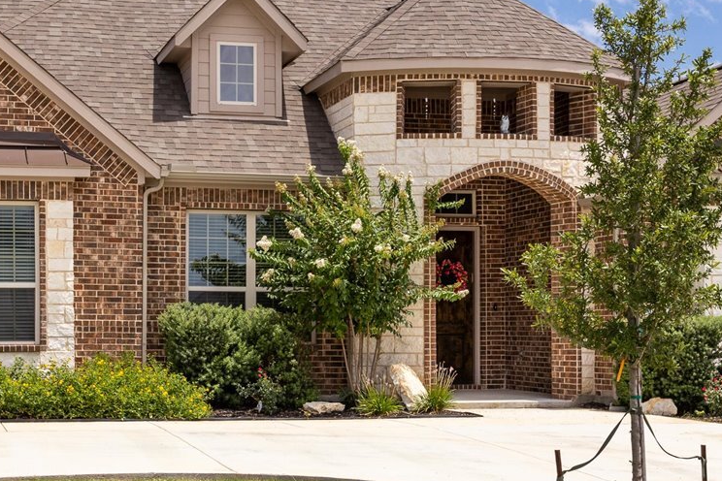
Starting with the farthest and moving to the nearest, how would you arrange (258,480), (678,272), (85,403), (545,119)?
(545,119) → (85,403) → (258,480) → (678,272)

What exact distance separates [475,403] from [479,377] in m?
2.26

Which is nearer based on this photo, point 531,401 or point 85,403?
point 85,403

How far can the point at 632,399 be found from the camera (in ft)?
23.8

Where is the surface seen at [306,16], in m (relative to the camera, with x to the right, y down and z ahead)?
(-1.05, -4.24, 21.98)

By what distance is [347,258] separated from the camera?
53.9 feet

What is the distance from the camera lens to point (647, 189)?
708 cm

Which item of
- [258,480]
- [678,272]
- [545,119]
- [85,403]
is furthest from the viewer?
[545,119]

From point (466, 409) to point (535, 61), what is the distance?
5.34m

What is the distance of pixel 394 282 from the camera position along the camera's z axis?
16.7m

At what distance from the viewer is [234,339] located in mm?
16541

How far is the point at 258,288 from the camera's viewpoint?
1806cm

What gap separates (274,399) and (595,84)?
987 centimetres

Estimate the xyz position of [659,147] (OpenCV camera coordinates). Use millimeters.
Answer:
(1779, -558, 7169)

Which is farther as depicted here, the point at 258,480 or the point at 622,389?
the point at 622,389

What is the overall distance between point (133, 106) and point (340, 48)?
4.14 m

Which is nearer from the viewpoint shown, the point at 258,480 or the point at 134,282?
the point at 258,480

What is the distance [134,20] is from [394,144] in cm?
617

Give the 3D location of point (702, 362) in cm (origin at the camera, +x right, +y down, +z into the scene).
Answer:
(506, 182, 1794)

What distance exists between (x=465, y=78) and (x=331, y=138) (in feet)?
8.66

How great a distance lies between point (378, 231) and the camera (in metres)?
16.7

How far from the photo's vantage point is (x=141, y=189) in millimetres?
17166

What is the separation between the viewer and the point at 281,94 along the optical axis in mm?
19549
